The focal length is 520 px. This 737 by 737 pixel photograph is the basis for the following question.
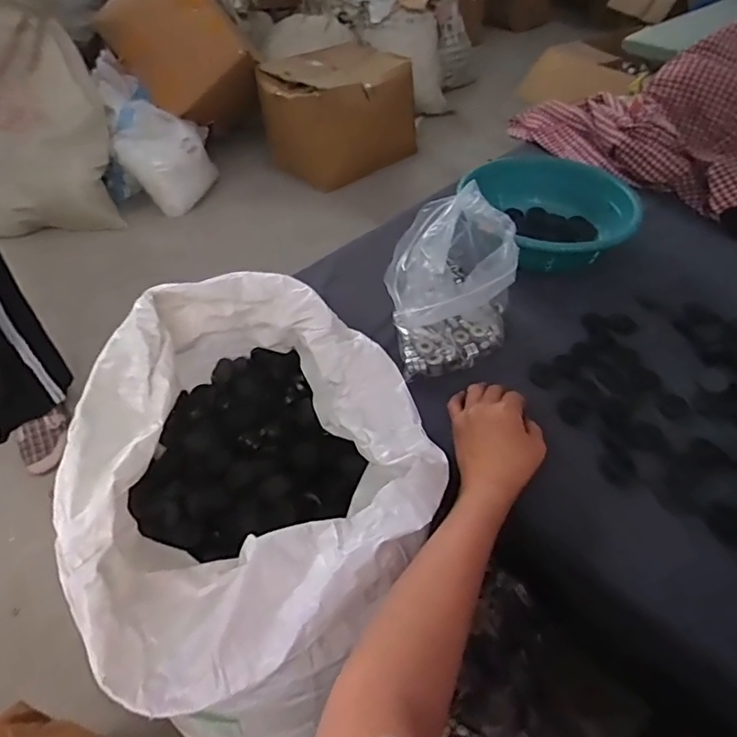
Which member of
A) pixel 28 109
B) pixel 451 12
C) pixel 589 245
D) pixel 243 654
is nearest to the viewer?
pixel 243 654

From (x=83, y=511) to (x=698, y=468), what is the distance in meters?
0.548

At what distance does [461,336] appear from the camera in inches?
24.59

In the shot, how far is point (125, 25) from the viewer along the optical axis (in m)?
1.687

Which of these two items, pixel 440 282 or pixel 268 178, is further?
pixel 268 178

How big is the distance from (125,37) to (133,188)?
0.508 meters

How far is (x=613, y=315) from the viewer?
2.177 feet

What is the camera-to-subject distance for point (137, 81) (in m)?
1.823

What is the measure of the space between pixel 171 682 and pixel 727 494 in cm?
50.6

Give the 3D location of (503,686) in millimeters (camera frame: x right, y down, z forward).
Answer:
(116, 262, 463)

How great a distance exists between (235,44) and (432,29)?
98.0cm

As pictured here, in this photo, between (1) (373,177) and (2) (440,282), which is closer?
(2) (440,282)

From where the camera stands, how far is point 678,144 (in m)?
0.840

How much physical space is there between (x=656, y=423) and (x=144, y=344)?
0.529 metres

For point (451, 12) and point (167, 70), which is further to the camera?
point (451, 12)

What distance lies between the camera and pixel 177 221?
177.6cm

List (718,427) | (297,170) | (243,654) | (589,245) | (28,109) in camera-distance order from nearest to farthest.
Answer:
(243,654), (718,427), (589,245), (28,109), (297,170)

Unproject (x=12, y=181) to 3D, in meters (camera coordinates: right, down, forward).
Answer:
(-1.114, -0.599, 1.653)

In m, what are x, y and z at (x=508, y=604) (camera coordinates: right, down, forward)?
(0.131, 0.214, 0.498)

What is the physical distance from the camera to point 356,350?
540 mm

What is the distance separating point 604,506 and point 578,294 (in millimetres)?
299

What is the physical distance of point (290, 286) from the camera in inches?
21.73

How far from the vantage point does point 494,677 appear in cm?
46.8
